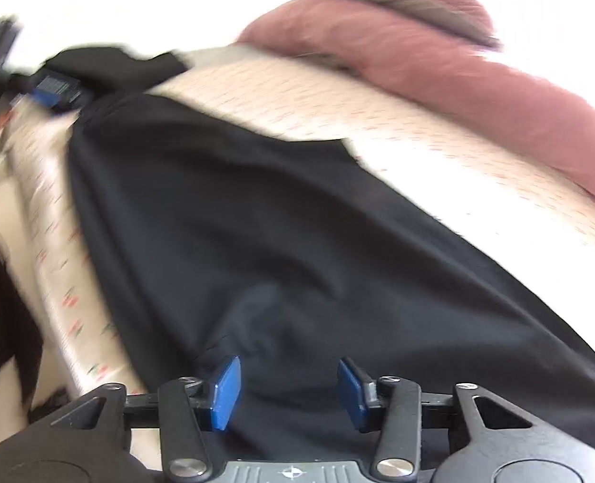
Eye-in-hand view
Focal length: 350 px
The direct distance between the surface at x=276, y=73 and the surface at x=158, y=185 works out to 19.3 in.
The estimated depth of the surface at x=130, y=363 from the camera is 7.8 in.
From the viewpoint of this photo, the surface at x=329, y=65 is 31.0 in away.
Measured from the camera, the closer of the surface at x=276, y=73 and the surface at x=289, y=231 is the surface at x=289, y=231.
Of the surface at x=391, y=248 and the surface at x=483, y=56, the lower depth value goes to the surface at x=391, y=248.
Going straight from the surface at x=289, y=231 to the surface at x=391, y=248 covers 3.2 in.
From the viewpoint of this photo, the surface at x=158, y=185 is 12.6 in away.
